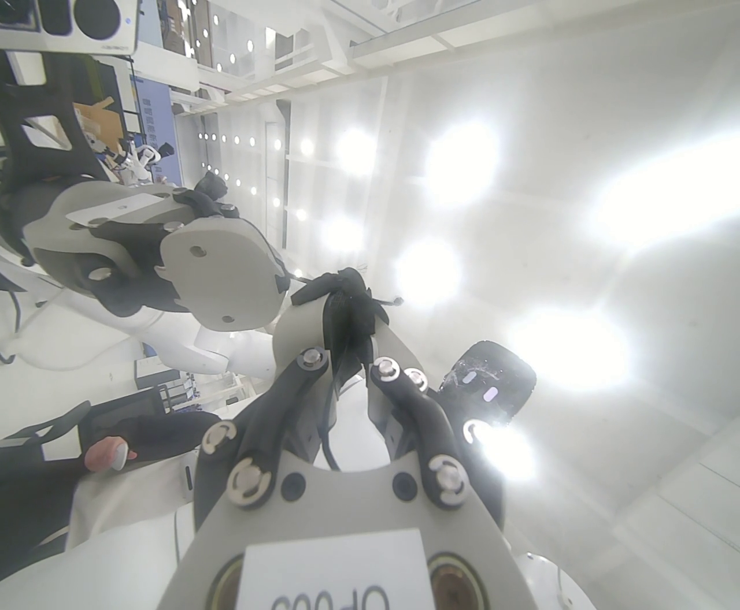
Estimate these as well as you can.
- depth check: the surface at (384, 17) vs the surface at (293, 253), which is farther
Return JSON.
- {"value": "surface at (293, 253)"}
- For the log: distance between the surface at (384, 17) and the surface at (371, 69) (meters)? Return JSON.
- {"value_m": 0.63}
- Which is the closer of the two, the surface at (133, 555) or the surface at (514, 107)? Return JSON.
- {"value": "surface at (133, 555)"}
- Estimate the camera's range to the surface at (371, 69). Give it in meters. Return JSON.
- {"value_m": 4.30}
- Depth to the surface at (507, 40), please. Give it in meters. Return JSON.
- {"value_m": 3.22}
